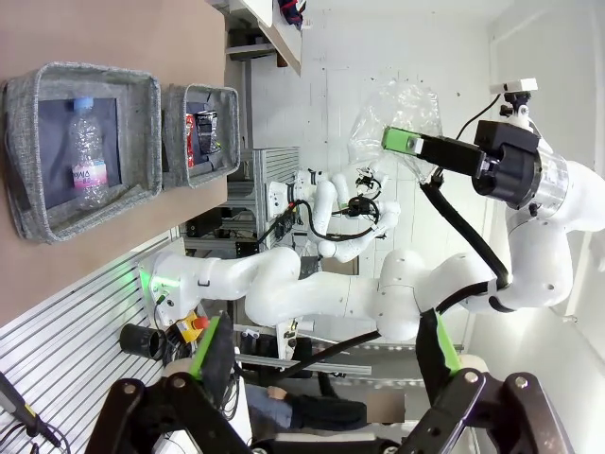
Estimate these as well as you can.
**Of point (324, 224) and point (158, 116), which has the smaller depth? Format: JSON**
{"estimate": "point (158, 116)"}

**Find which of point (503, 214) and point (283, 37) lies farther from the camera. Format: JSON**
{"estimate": "point (503, 214)"}

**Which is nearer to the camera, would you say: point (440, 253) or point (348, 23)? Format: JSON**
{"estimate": "point (348, 23)"}

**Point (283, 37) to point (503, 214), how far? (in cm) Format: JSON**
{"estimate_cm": 260}

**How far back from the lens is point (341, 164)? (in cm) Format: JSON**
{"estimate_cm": 358}

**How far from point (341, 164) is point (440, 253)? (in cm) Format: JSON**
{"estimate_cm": 151}

